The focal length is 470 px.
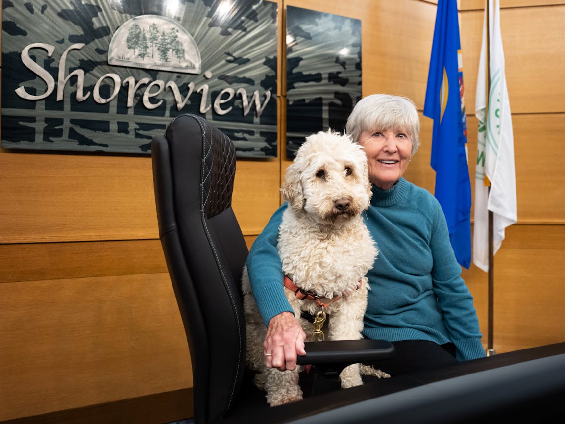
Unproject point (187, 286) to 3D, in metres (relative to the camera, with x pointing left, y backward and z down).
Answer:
(0.20, -1.01, 0.16)

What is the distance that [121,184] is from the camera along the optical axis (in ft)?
8.06

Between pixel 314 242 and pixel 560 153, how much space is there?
9.13 ft

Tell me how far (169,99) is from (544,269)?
2.76 m

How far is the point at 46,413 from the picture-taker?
2.32 metres

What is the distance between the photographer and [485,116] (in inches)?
120

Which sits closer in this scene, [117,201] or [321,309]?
[321,309]

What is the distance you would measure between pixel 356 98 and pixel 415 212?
168cm

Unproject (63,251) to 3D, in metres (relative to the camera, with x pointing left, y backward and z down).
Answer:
(1.08, -2.35, 0.20)

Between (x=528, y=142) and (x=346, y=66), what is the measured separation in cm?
143

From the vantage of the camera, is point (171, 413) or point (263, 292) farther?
point (171, 413)

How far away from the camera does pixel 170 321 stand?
102 inches

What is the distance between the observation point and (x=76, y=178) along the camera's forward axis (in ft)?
7.74

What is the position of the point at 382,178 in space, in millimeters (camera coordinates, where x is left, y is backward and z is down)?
(-319, -1485, -107)

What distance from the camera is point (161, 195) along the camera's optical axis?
1036 mm

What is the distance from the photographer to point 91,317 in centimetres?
241

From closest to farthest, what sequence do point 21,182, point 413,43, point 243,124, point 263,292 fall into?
point 263,292 < point 21,182 < point 243,124 < point 413,43

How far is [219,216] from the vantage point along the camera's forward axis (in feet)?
4.10

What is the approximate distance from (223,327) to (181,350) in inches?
68.3

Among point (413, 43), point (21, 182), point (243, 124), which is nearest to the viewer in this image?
point (21, 182)

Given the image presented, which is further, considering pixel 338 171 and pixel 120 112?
pixel 120 112

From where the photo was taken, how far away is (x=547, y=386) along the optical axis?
0.82 m

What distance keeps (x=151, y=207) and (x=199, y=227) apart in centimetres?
158
